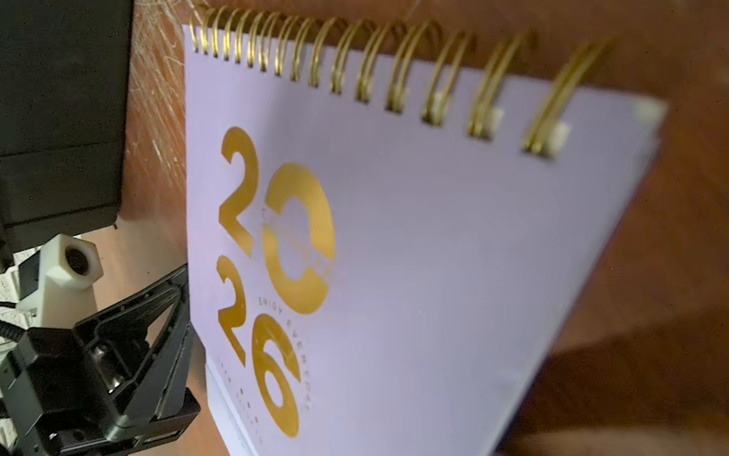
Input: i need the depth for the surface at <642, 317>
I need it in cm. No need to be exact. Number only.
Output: 8
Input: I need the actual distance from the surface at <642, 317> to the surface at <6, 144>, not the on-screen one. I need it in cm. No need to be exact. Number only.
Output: 29
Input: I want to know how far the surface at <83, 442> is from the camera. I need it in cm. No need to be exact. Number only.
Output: 16
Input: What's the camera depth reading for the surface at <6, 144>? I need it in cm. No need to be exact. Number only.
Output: 19
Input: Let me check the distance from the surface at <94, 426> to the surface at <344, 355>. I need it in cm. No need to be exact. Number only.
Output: 16
